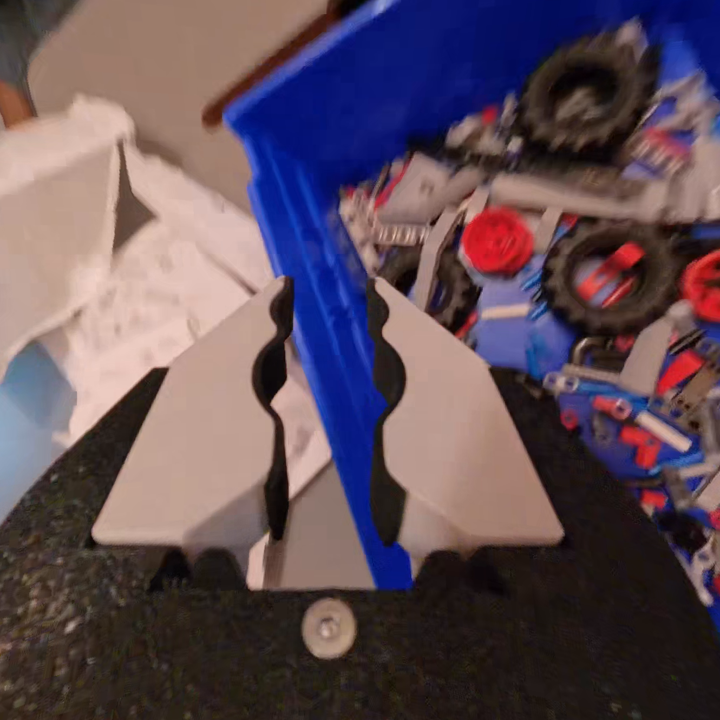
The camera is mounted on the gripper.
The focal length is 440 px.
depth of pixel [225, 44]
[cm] 29
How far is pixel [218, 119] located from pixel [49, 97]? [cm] 19
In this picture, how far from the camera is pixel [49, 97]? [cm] 36
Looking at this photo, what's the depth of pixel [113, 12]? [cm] 32
